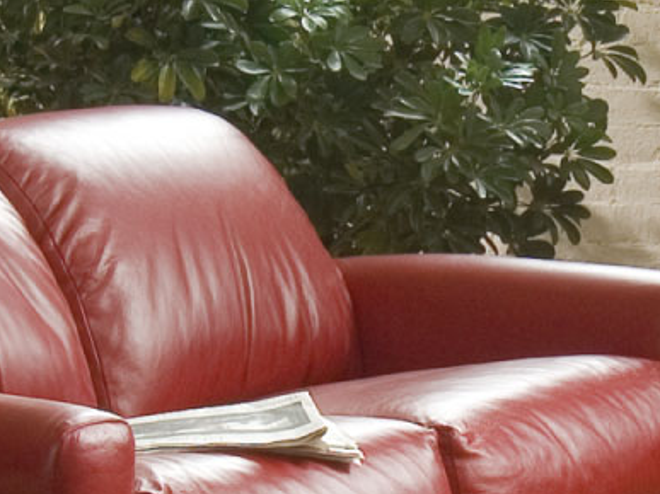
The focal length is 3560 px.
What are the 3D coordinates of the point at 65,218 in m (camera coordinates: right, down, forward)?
(-0.31, -0.03, 4.21)

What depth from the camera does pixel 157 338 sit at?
4.20 metres

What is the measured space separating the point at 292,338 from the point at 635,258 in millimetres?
1354

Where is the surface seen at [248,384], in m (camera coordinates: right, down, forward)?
(-0.10, 0.17, 4.35)

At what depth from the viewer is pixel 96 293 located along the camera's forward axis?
13.7ft

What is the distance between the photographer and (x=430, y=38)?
196 inches

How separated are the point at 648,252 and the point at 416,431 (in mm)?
1879

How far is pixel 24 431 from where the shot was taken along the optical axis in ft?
11.2

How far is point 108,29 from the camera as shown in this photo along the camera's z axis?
499 cm

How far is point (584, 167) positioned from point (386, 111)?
35cm

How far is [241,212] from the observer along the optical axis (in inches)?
174

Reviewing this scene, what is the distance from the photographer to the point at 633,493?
159 inches

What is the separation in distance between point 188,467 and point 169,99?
1.44m

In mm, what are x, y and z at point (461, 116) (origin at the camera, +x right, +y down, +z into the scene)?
(180, -178, 4854)

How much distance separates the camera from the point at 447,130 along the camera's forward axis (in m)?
4.86

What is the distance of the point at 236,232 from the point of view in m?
4.39

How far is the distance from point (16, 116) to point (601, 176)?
876 mm
